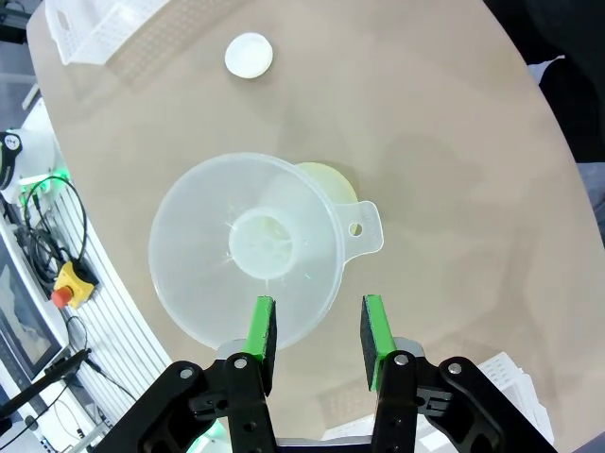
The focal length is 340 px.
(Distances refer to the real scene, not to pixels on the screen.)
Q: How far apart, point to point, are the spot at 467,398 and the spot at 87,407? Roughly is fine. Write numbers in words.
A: one thousand forty-one millimetres
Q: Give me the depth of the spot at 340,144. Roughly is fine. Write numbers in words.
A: three hundred fifty-five millimetres
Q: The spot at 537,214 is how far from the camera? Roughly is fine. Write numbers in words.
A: three hundred twenty-two millimetres
